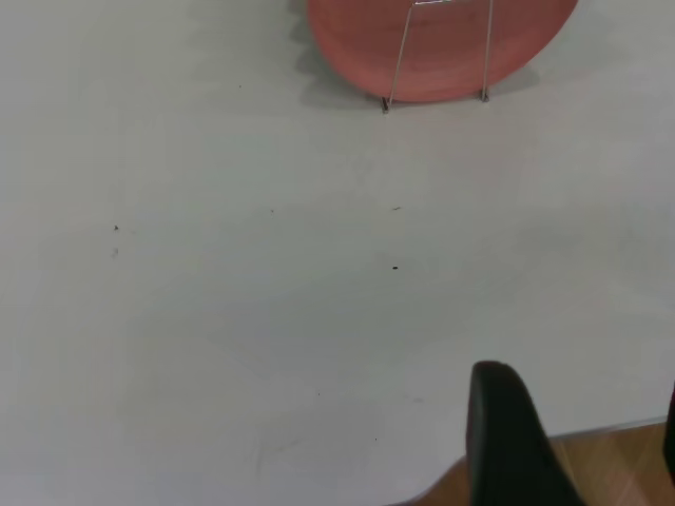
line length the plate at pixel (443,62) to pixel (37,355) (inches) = 14.6
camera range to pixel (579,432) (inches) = 16.7
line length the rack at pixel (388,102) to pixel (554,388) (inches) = 10.3
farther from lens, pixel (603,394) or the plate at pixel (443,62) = plate at pixel (443,62)
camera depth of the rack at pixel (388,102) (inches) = 21.1
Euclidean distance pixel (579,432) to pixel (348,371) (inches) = 6.1
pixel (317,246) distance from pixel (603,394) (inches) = 8.8
